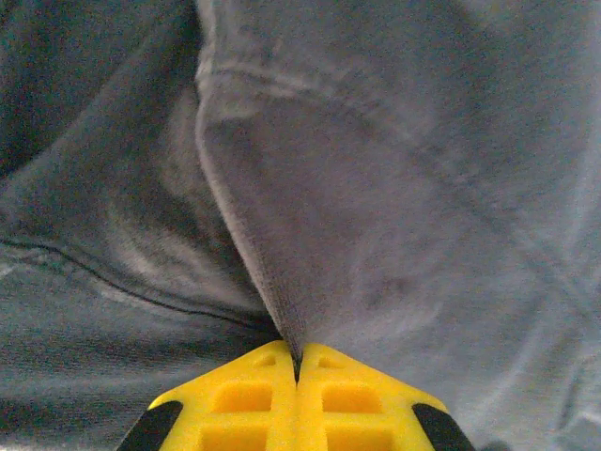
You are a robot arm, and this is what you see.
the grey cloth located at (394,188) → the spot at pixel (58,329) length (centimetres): 11.5
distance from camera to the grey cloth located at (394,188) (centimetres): 13.3
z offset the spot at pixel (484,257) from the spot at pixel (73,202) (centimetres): 6.3
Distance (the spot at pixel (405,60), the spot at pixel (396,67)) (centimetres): 0.4
